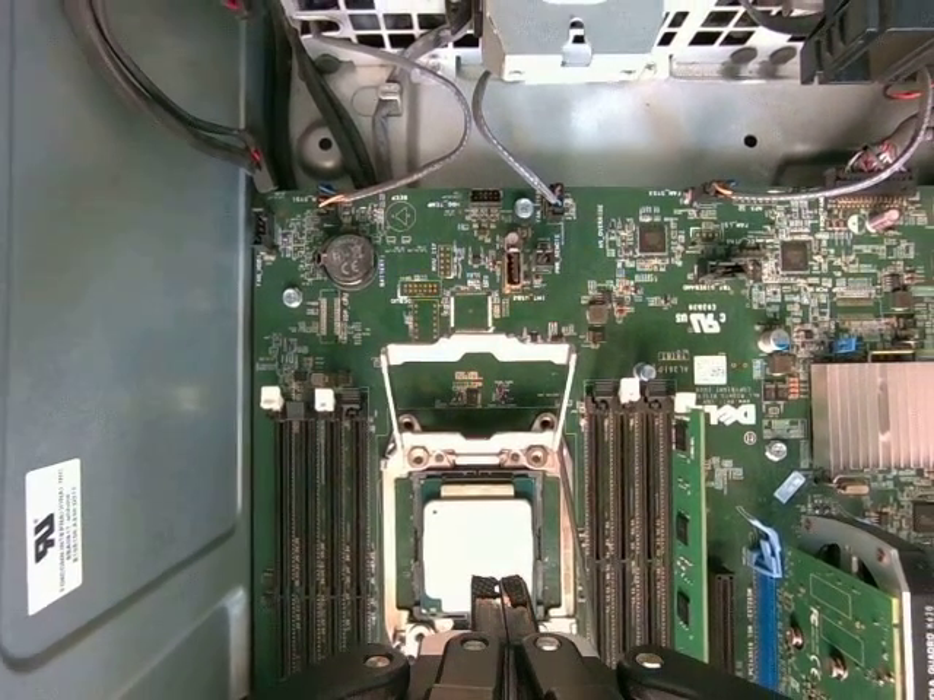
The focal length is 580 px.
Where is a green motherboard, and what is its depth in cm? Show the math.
Location: (718, 321)
Edges: (253, 438), (924, 444)
Size in pixels = sqrt((924 - 253)^2 + (444 - 438)^2) = 671 px
Actual size ≈ 26.4 cm
Distance from the camera = focal length * actual size / size in pixels = 580 * 26.4 / 671 = 22.8 cm
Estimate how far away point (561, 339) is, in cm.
23.2
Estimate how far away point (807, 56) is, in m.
0.19
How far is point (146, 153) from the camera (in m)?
0.16
